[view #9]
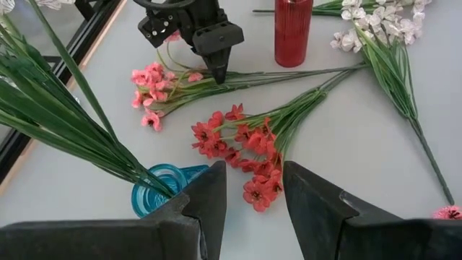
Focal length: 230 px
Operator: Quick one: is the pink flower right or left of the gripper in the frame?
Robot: right
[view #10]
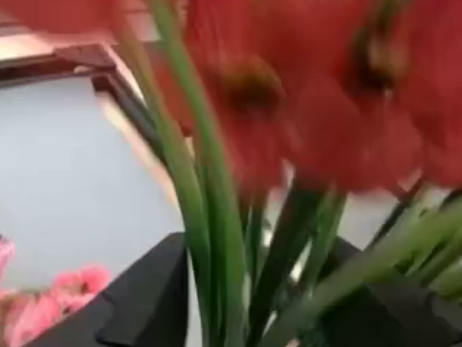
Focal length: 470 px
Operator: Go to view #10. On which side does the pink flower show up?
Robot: left
